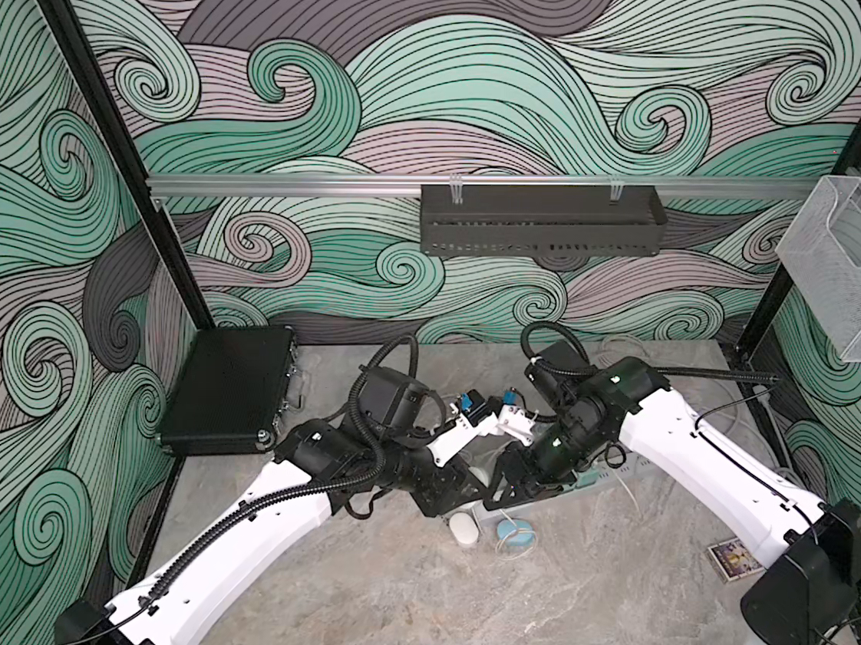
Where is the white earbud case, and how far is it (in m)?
(463, 528), 0.934 m
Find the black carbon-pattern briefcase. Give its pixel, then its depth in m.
(230, 388), 1.090 m
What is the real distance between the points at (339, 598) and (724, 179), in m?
0.961
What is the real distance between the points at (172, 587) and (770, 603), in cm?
49.3
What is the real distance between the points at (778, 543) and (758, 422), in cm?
75.1
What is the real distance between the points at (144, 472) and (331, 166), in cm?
63.5
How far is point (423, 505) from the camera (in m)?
0.653
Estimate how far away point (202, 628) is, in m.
0.437
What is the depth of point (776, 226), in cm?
104.6
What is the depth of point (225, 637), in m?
0.842
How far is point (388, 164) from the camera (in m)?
0.968
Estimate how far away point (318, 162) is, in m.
0.944
